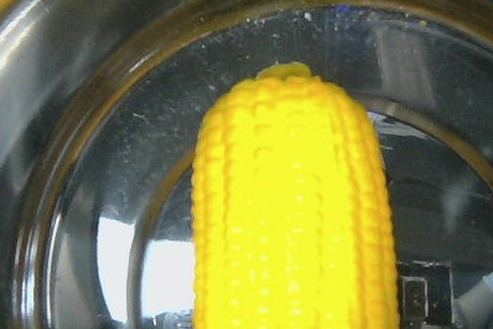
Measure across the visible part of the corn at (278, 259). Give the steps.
Real span ≈ 5.1 cm
Edge pixels: (196, 263), (394, 255)
Span in pixels = √((394 − 196)² + (263 − 255)²) = 198 px
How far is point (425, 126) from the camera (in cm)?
19.2
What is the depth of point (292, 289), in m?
0.134
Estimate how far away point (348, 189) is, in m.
0.142
